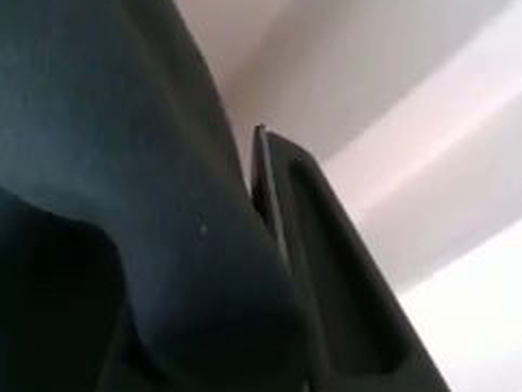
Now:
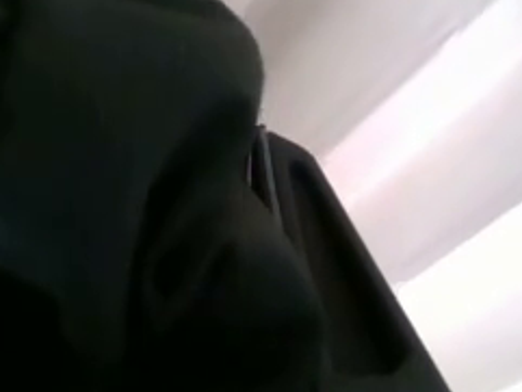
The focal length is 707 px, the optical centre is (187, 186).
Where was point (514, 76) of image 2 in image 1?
out of view
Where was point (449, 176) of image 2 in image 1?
[492, 163]
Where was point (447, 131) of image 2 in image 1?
[490, 116]
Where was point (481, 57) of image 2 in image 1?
out of view
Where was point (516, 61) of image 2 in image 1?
out of view
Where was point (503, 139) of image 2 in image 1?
out of view
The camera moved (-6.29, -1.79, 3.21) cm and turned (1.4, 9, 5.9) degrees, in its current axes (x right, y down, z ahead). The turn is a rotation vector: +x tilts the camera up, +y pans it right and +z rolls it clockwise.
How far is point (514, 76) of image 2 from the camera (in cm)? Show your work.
In image 1: out of view, so can't triangulate
Estimated depth ~ 51.5 cm
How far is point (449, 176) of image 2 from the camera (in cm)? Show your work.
In image 1: (492, 163)
Lens distortion: small
Corrected for the turn = (492, 163) rotated by (-1.4, -9, -5.9) degrees = (365, 157)
Parallax in x = 365 - 449 = -84 px
Pixels from centre = 365 - 187 = 178 px
Depth = (focal length * move right - pixels from centre * move ahead) / parallax = (707 * (-6.29) - 178 * 3.21) / (-84) = (-4447.03 - 571.38) / (-84) = -5018.41 / (-84) = 59.7 cm
